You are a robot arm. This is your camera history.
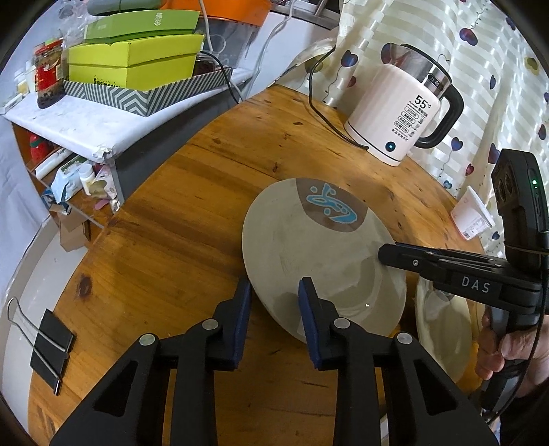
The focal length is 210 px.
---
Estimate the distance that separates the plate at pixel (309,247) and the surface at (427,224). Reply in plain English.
A string stretched from the plate at pixel (309,247) to the surface at (427,224) would measure 26.1 centimetres.
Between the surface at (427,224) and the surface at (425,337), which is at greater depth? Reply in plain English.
Of the surface at (427,224) and the surface at (425,337), the more distant from the viewpoint is the surface at (427,224).
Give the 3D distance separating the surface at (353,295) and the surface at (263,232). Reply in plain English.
A string stretched from the surface at (353,295) to the surface at (263,232) would measure 8.3 centimetres.
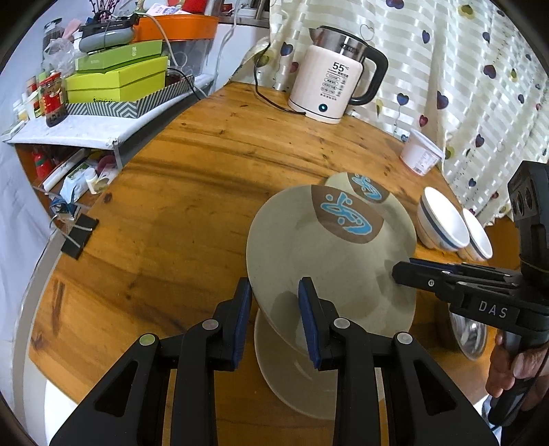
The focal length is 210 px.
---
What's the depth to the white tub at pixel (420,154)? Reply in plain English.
The range from the camera to the white tub at pixel (420,154) is 39.8 centimetres.
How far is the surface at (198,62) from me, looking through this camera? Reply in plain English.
As far as I can tell, the surface at (198,62) is 47.7 centimetres from the camera.
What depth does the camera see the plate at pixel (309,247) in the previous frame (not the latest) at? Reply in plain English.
The camera is separated from the plate at pixel (309,247) in the previous frame (not the latest) by 15.8 centimetres.
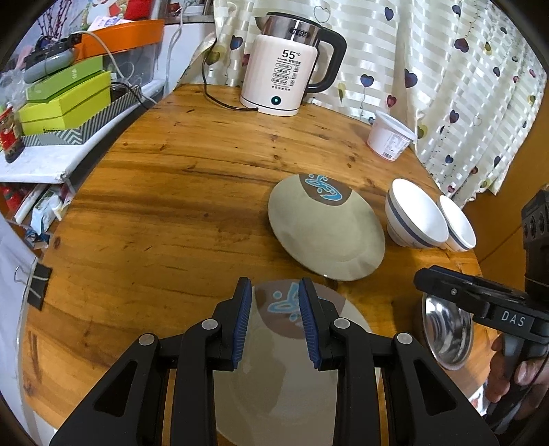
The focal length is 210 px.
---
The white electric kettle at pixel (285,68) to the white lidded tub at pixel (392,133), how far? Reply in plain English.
Going straight from the white electric kettle at pixel (285,68) to the white lidded tub at pixel (392,133) covers 26.7 centimetres.
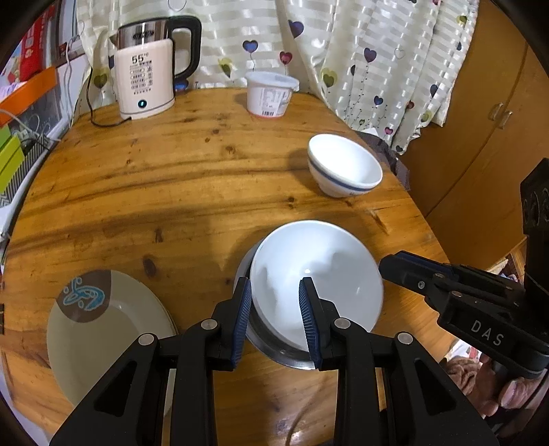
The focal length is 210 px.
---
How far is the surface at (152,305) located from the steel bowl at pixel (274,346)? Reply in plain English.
The real-world distance between the surface at (152,305) and the steel bowl at pixel (274,346) is approximately 10.2 centimetres.
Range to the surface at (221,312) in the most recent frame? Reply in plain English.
The surface at (221,312) in the most recent frame sits 8.9 centimetres from the camera.
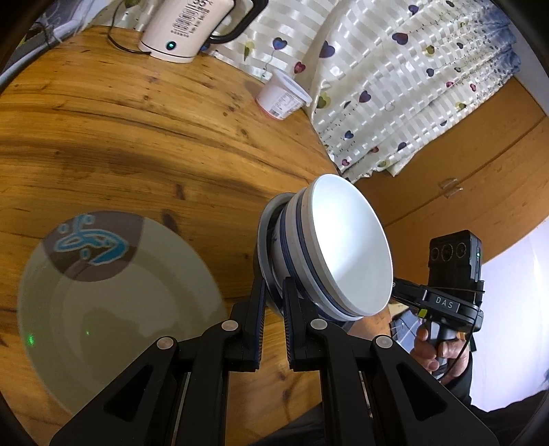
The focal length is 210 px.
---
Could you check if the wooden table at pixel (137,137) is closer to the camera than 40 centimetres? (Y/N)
Y.
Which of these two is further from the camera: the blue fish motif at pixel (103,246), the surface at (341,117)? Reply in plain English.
Out of the blue fish motif at pixel (103,246) and the surface at (341,117), the one further from the camera is the surface at (341,117).
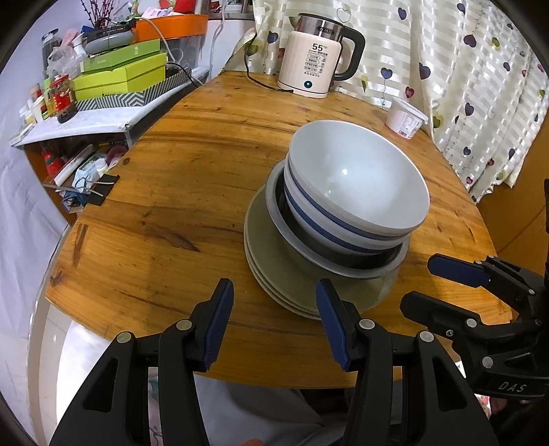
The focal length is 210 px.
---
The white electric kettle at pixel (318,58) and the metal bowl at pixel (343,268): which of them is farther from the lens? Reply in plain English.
Looking at the white electric kettle at pixel (318,58) and the metal bowl at pixel (343,268), the one further back is the white electric kettle.
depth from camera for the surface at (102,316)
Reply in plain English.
In this image, the depth of the surface at (102,316) is roughly 12.8 centimetres.
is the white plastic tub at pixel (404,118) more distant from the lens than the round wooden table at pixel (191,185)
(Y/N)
Y.
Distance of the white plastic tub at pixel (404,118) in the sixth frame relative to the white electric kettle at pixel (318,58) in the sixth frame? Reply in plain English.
The segment joining the white electric kettle at pixel (318,58) in the sixth frame and the white plastic tub at pixel (404,118) in the sixth frame has a length of 26.6 centimetres.
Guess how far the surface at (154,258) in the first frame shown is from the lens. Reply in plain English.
The surface at (154,258) in the first frame shown appears at a camera distance of 12.3 centimetres.
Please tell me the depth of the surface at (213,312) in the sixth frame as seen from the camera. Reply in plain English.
The camera sees the surface at (213,312) in the sixth frame at a depth of 8.7 centimetres.
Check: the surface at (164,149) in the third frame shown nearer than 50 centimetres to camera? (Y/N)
Y.
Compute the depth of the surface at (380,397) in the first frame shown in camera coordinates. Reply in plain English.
The estimated depth of the surface at (380,397) in the first frame shown from the camera is 11.1 centimetres.
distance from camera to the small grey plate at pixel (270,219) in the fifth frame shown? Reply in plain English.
Relative to the camera, the small grey plate at pixel (270,219) in the fifth frame shown sits at a depth of 14.6 centimetres.
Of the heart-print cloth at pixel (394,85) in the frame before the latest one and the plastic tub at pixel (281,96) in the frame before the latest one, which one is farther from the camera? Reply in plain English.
For the plastic tub at pixel (281,96) in the frame before the latest one versus the heart-print cloth at pixel (394,85) in the frame before the latest one, the deeper object is the heart-print cloth.
